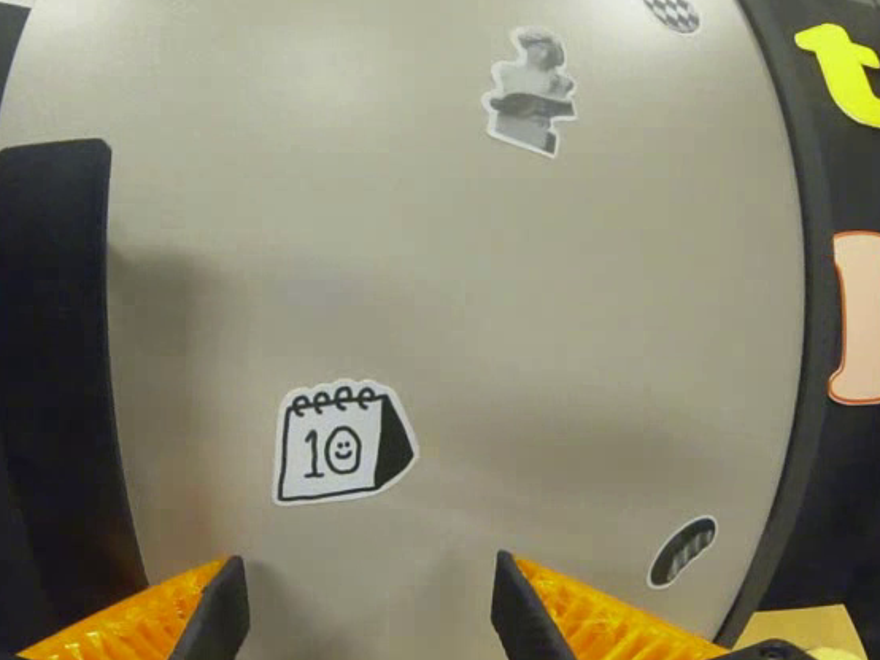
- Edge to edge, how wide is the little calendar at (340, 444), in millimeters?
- ~43 mm
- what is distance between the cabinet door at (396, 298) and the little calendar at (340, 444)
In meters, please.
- ~0.055 m
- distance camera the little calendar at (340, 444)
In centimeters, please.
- ~15.9 cm
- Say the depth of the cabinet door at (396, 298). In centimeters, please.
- ~15.7 cm
